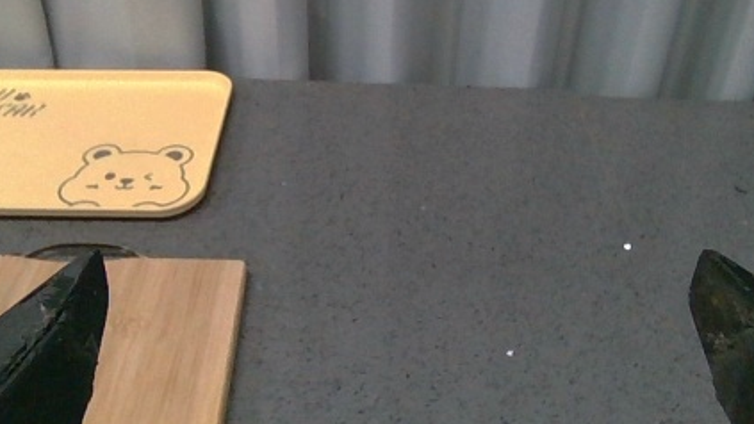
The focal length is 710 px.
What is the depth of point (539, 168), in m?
0.611
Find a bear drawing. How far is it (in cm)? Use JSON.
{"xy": [116, 179], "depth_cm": 59.1}
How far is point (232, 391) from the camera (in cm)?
41.3
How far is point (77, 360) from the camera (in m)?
0.089
